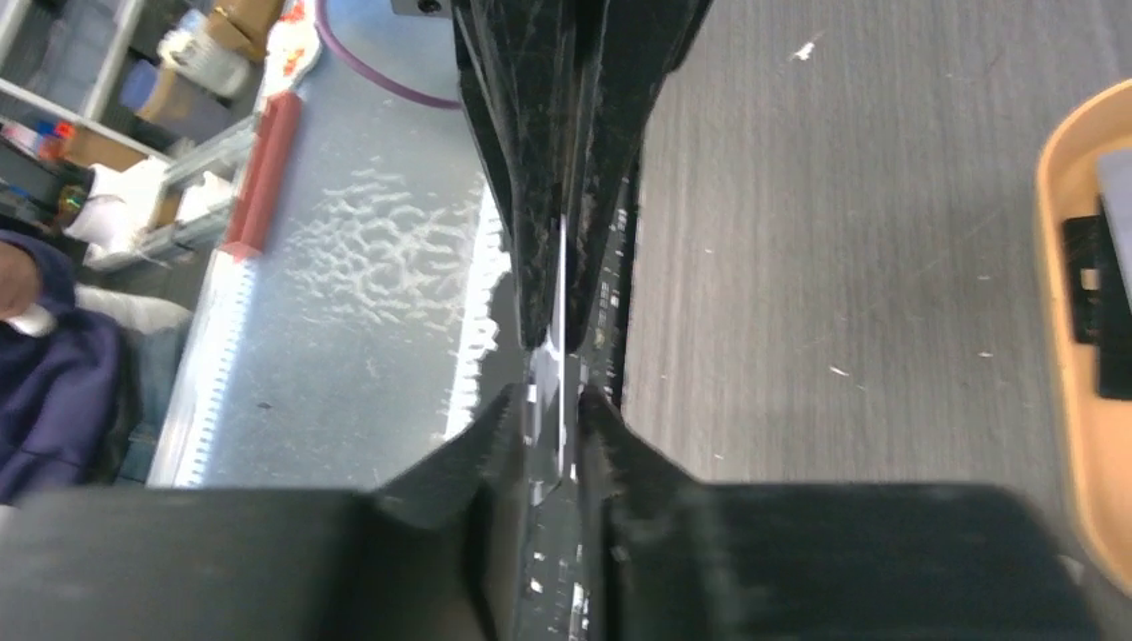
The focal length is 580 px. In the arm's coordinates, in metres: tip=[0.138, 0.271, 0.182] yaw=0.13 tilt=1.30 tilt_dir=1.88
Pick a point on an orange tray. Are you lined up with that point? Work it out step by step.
Orange tray: pixel (1095, 132)
Spot straight below the gripper: (737, 473)
Gap right in the image ≈ 0.161 m
Gap up in the image ≈ 0.114 m
Image right, in the arm's axes = (cos(yaw), sin(yaw)) = (cos(0.13), sin(0.13)) = (0.992, 0.130)
Image up, in the arm's axes = (-sin(yaw), cos(yaw)) = (-0.130, 0.992)
Move = gap right × image right + gap up × image up = 0.161 × (0.992, 0.130) + 0.114 × (-0.130, 0.992) = (0.145, 0.134) m
New position = tip + move = (0.138, 0.271) + (0.145, 0.134) = (0.283, 0.405) m
Distance to move = √(0.145² + 0.134²) = 0.197 m
Lined up (within 0.02 m)? 0.197 ≥ 0.02, so no
